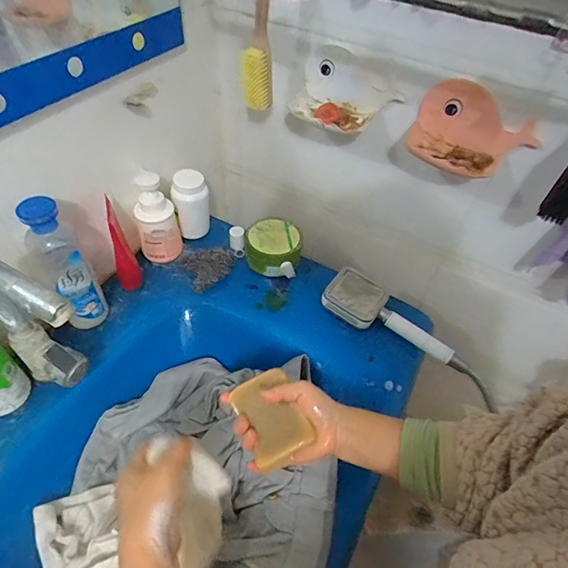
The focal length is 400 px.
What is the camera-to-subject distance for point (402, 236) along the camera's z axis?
0.726 m

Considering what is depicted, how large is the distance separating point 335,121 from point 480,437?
1.487 feet

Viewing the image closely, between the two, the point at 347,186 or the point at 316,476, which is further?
the point at 347,186

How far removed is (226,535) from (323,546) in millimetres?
128

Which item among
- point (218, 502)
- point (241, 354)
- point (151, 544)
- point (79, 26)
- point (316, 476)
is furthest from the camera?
point (79, 26)

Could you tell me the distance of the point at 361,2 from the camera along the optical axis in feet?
1.648

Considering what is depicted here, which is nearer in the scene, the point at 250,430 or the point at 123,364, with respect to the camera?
the point at 250,430

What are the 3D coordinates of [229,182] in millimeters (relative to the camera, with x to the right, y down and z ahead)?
(-115, -212, 834)

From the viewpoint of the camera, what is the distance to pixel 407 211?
685 millimetres

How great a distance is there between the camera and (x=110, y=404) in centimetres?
59.9

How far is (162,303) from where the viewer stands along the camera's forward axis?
0.662 metres

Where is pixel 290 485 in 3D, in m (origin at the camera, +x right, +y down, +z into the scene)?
(0.009, 0.250, 0.495)

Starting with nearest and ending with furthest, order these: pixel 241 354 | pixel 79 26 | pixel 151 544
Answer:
pixel 151 544
pixel 241 354
pixel 79 26

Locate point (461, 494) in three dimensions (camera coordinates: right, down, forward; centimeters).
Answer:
(16.6, 19.7, 37.3)

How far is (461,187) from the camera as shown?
60.7 centimetres

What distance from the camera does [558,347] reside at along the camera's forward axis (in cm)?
71.2

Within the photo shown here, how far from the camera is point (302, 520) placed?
1.516ft

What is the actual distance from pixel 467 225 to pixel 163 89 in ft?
1.727

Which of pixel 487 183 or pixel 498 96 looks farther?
pixel 487 183

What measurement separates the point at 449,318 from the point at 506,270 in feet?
0.511

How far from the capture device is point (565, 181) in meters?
0.507

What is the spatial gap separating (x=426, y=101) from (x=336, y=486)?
524mm

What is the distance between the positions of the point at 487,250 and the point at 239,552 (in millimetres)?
571
